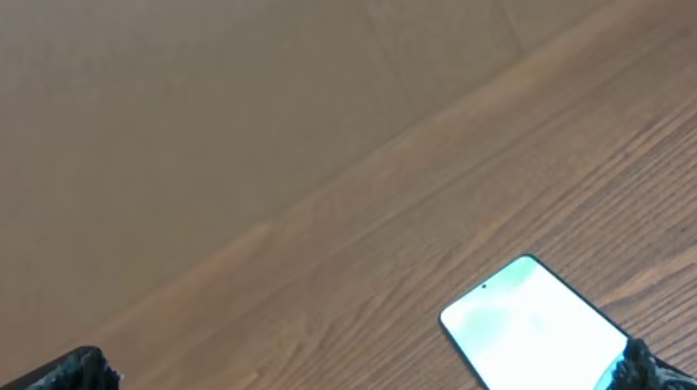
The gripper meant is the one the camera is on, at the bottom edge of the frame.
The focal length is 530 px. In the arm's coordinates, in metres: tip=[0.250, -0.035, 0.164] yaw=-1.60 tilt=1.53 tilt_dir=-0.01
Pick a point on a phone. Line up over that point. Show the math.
Phone: pixel (538, 342)
Where the gripper would land: below the image
Error right in the image ≈ 0.019 m
Error up in the image ≈ 0.145 m
Image right, in the arm's axes = (cos(yaw), sin(yaw)) = (cos(-1.60), sin(-1.60)) = (-0.029, -1.000)
Image up, in the arm's axes = (-sin(yaw), cos(yaw)) = (1.000, -0.029)
Move = error right × image right + error up × image up = 0.019 × (-0.029, -1.000) + 0.145 × (1.000, -0.029) = (0.144, -0.023) m
New position = tip + move = (0.250, -0.035) + (0.144, -0.023) = (0.394, -0.058) m
Length of the move = √(0.144² + (-0.023)²) = 0.146 m
Already lined up (within 0.02 m)? 0.146 ≥ 0.02, so no
